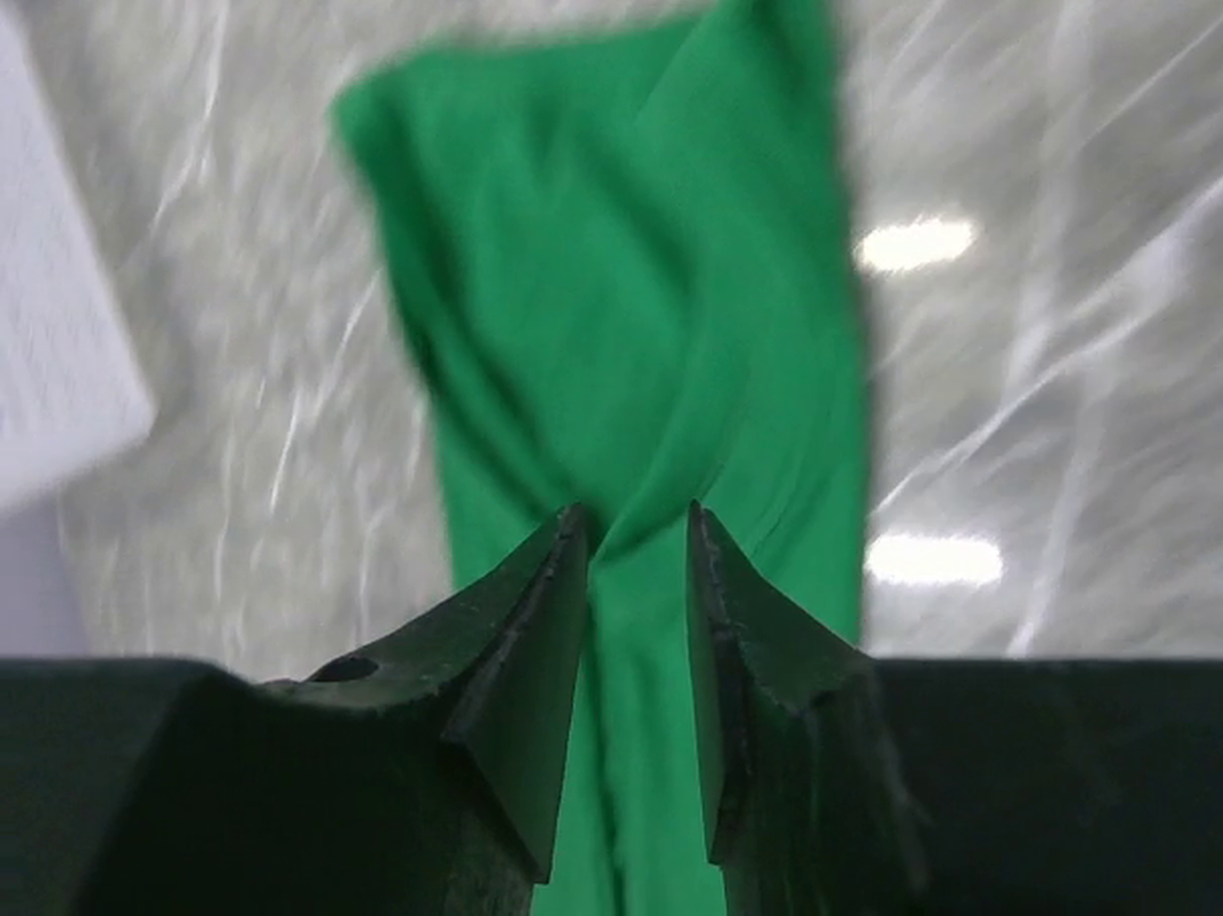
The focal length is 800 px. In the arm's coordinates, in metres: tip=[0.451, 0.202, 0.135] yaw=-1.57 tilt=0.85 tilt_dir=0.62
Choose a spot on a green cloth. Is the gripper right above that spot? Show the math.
Green cloth: at (612, 210)
Spot straight below the gripper: (856, 419)
Offset right in the image ≈ -0.089 m
Offset up in the image ≈ 0.064 m
Image right, in the arm's axes = (cos(yaw), sin(yaw)) = (cos(-1.57), sin(-1.57)) = (0.001, -1.000)
Image up, in the arm's axes = (-sin(yaw), cos(yaw)) = (1.000, 0.001)
Move = offset right × image right + offset up × image up = -0.089 × (0.001, -1.000) + 0.064 × (1.000, 0.001) = (0.064, 0.089) m
Goal = tip + move = (0.451, 0.202) + (0.064, 0.089) = (0.515, 0.291) m
Length of the move = √(0.064² + 0.089²) = 0.110 m
Lined up (within 0.02 m)? 0.110 ≥ 0.02, so no
